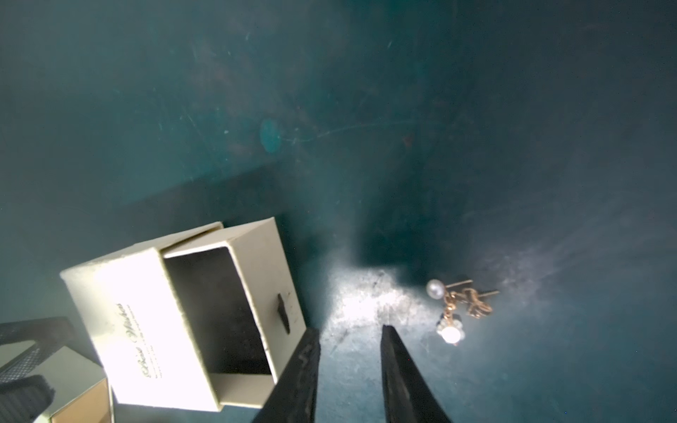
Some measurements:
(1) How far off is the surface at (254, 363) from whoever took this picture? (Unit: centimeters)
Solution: Somewhere near 14.7 cm.
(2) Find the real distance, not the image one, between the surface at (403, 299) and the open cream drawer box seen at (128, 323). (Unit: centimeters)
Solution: About 13.8 cm, straight-line.
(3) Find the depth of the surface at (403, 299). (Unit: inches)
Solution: Approximately 4.6 in.
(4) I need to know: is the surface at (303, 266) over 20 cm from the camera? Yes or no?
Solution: No
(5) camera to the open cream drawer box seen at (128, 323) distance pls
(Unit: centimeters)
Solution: The open cream drawer box seen at (128, 323) sits about 11.9 cm away.
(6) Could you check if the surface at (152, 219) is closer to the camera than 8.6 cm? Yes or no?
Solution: No
